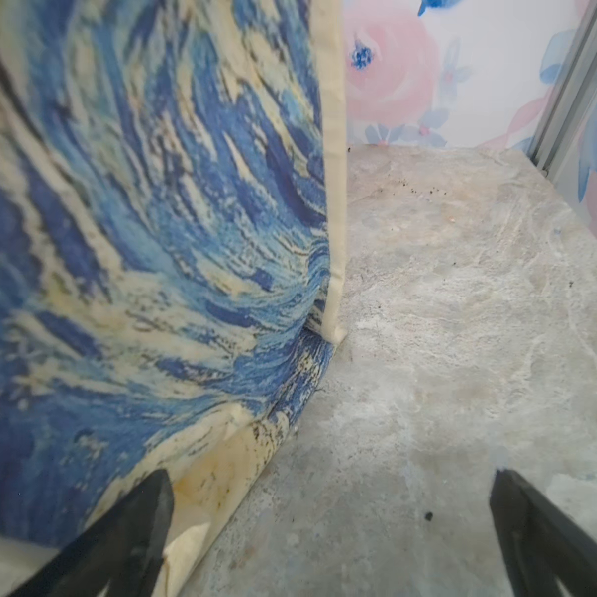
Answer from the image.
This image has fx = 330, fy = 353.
What is the remaining forward travel for the fingers to reach the bag at (101, 248)?
Answer: 0.010 meters
Is the bag at (101, 248) to the gripper's left or to its right?
[A] right
[B] left
Answer: B
Vertically, in the gripper's view, how far is the bag at (101, 248) from the jaws' center line?
[A] down by 0.064 meters
[B] up by 0.064 meters
Answer: B
